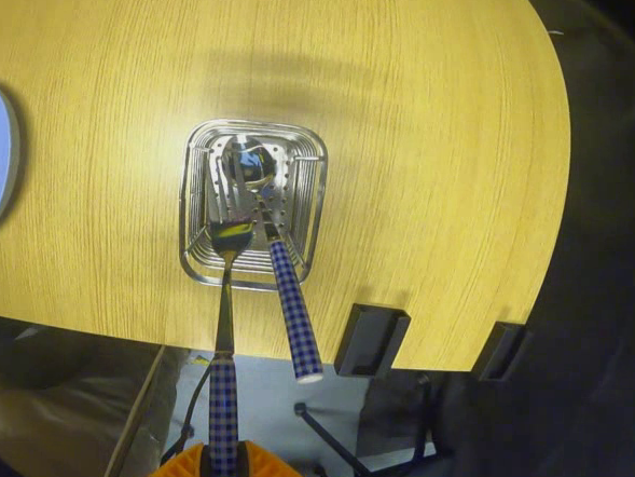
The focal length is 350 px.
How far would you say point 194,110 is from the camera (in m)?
0.264

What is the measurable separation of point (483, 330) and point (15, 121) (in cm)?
52.7

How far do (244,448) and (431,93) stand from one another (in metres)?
0.332

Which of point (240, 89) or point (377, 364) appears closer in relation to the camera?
point (240, 89)

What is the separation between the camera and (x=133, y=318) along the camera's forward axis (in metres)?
0.298

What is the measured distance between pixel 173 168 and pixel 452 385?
0.865 meters

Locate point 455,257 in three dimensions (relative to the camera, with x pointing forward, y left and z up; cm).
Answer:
(33.0, -13.6, -1.5)

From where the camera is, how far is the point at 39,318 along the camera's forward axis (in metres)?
0.279

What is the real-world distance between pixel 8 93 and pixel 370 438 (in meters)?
1.586

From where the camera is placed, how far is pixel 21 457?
166mm

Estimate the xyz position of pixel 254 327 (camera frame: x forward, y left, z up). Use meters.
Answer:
(0.322, 0.058, -0.096)

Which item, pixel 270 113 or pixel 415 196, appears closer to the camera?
pixel 270 113

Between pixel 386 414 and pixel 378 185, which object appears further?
pixel 386 414

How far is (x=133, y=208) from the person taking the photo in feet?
0.899

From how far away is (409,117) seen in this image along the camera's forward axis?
0.291 m

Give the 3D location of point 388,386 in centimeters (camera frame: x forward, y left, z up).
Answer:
(121.1, -29.7, -61.3)

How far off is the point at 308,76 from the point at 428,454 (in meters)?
1.043

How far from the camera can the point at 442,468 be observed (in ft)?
2.317

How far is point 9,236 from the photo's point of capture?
0.253m

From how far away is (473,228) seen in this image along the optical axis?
32.5cm

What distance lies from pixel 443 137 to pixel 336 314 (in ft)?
0.705
